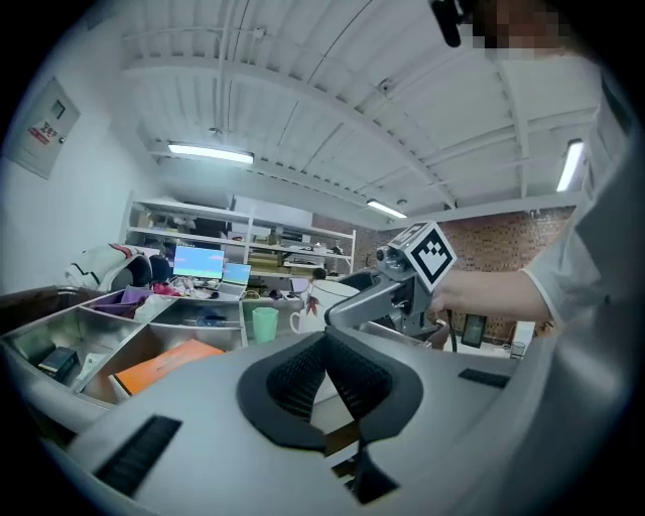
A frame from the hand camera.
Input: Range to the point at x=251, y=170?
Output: Somewhere near 2.50 metres.
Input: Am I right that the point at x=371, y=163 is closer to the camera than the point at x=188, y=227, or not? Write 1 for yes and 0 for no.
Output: 1
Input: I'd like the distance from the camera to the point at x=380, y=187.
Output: 2.81 metres.
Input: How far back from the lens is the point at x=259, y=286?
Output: It's roughly 2.18 metres from the lens.
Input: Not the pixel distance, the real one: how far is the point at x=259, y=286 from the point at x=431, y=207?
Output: 4.06 metres
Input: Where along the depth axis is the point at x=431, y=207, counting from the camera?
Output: About 3.13 metres.
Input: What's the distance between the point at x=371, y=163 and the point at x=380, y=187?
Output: My estimate is 0.79 metres.
